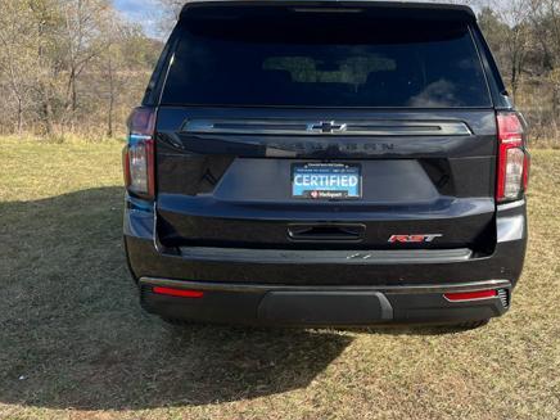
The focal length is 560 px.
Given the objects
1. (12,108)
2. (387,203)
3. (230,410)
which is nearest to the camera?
(387,203)

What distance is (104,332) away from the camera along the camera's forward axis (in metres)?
3.79

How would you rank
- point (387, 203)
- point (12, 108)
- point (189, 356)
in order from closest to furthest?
point (387, 203) → point (189, 356) → point (12, 108)

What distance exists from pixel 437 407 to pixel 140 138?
1.94 metres

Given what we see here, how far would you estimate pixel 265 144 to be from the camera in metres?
2.42

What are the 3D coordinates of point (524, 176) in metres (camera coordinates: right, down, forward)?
(1.15, -0.16, 2.53)

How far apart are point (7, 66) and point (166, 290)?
70.3ft

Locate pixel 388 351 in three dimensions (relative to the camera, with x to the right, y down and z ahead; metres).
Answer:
(0.66, 0.85, 3.39)

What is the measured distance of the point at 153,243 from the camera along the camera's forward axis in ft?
8.46

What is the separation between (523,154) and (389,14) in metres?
0.92

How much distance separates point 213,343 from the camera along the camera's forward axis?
360 cm

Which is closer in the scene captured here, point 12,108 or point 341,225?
point 341,225

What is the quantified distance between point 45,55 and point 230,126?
76.7ft

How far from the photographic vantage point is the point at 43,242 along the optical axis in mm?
5630

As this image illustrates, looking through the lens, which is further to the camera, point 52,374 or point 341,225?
point 52,374

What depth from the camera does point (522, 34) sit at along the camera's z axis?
34651mm

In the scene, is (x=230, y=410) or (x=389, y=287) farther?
(x=230, y=410)

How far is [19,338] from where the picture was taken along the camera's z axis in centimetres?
373

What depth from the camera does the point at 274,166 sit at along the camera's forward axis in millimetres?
2445

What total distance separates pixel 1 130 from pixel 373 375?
20.8 m

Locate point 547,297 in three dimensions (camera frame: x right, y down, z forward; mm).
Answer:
(1987, 649, 4050)

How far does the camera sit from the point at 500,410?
2.74m

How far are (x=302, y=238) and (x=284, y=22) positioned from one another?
1051 mm
